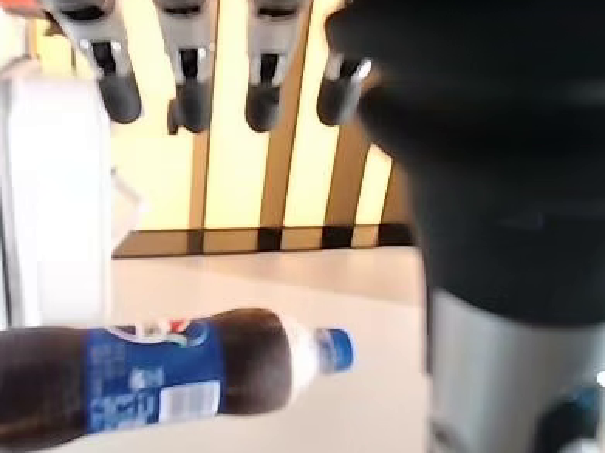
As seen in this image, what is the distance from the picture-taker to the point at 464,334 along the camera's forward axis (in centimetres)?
7.0

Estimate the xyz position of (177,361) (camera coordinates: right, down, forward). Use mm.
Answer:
(-67, 73, 250)

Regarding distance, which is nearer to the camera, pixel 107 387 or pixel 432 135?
pixel 432 135

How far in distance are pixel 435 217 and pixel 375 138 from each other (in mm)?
14

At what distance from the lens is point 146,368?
0.791ft

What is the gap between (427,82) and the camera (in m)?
0.06

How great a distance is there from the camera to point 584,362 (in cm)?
6.4

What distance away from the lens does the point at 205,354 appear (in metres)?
0.26

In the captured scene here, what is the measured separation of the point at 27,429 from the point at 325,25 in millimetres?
235

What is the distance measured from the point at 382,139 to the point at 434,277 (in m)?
0.02

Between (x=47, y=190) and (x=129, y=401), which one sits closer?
(x=129, y=401)

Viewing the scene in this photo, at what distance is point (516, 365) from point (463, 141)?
0.03 meters

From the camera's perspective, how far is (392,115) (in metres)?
0.07

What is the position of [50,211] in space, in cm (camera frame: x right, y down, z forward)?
(-22.6, -1.4, 41.5)

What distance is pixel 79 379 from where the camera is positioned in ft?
0.74

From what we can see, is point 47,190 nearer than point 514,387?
No

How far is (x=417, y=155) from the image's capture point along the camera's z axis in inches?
2.46

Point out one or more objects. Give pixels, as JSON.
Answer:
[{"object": "blue-labelled bottle", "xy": [143, 384]}]
